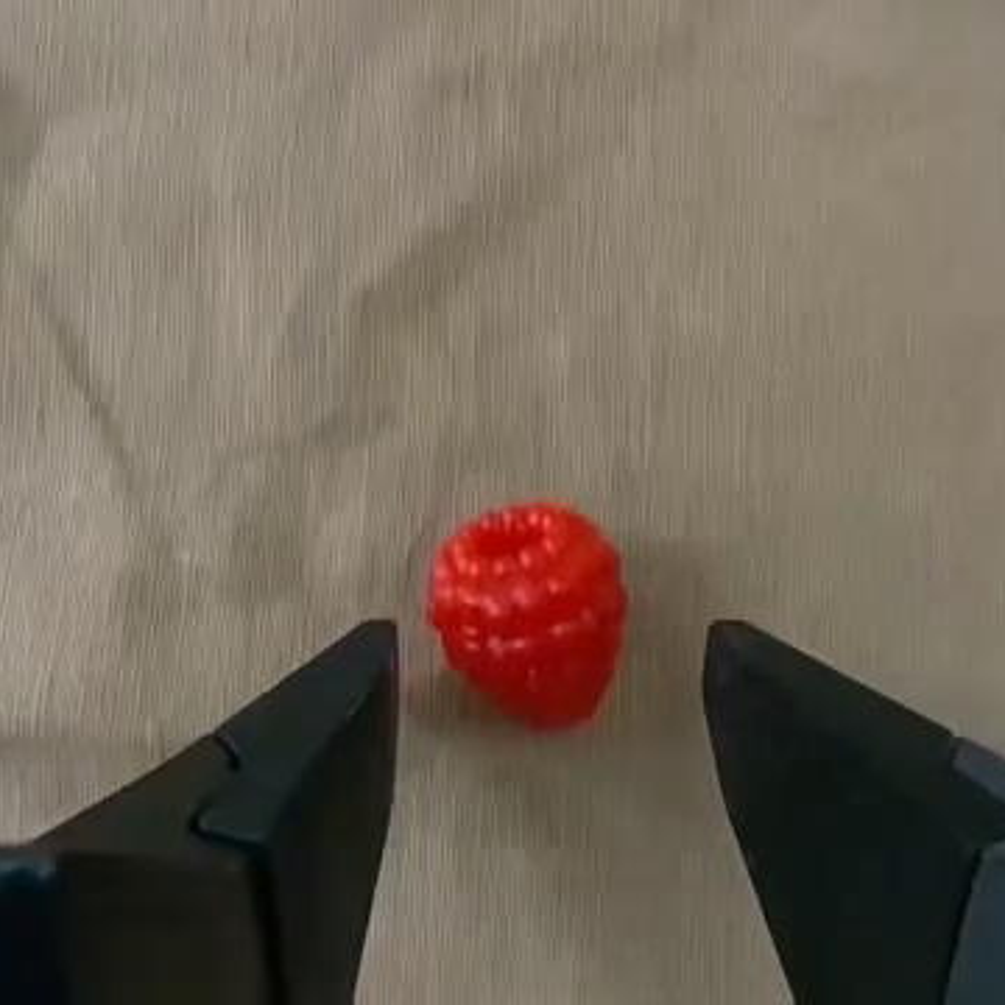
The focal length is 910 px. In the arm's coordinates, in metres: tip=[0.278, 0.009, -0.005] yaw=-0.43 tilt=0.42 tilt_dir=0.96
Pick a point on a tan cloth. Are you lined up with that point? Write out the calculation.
Tan cloth: pixel (928, 333)
Spot straight below the gripper: (569, 668)
Error right in the image ≈ 0.051 m
Error up in the image ≈ 0.043 m
Image right, in the arm's axes = (cos(yaw), sin(yaw)) = (cos(-0.43), sin(-0.43)) = (0.909, -0.417)
Image up, in the arm's axes = (-sin(yaw), cos(yaw)) = (0.417, 0.909)
Move = error right × image right + error up × image up = 0.051 × (0.909, -0.417) + 0.043 × (0.417, 0.909) = (0.064, 0.018) m
Target = tip + move = (0.278, 0.009) + (0.064, 0.018) = (0.342, 0.027) m
Distance to move = √(0.064² + 0.018²) = 0.066 m
Lined up (within 0.02 m)? 0.066 ≥ 0.02, so no
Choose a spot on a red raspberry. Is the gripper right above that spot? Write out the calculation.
Red raspberry: pixel (526, 607)
Spot straight below the gripper: (569, 668)
Error right in the image ≈ -0.006 m
Error up in the image ≈ 0.007 m
Image right, in the arm's axes = (cos(yaw), sin(yaw)) = (cos(-0.43), sin(-0.43)) = (0.909, -0.417)
Image up, in the arm's axes = (-sin(yaw), cos(yaw)) = (0.417, 0.909)
Move = error right × image right + error up × image up = -0.006 × (0.909, -0.417) + 0.007 × (0.417, 0.909) = (-0.003, 0.009) m
Target = tip + move = (0.278, 0.009) + (-0.003, 0.009) = (0.275, 0.018) m
Distance to move = √((-0.003)² + 0.009²) = 0.009 m
Lined up (within 0.02 m)? 0.009 < 0.02, so yes
